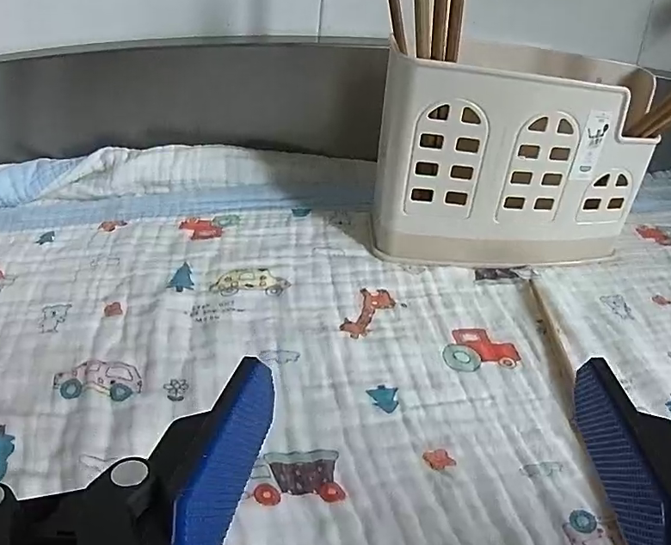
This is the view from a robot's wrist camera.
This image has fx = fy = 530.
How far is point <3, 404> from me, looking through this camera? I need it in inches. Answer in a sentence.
The estimated depth of point <3, 404> from the camera is 9.5 inches.
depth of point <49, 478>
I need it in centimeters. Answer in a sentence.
Looking through the camera, point <49, 478> is about 21.4 centimeters away.
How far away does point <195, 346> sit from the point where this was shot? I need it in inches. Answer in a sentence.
Point <195, 346> sits 11.3 inches from the camera.
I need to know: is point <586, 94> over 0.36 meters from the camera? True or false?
false
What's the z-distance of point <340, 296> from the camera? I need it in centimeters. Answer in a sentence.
In camera coordinates, point <340, 296> has a depth of 32.9 centimeters.
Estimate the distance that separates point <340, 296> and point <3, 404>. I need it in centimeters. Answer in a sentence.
Taking depth into account, point <340, 296> and point <3, 404> are 21.4 centimeters apart.
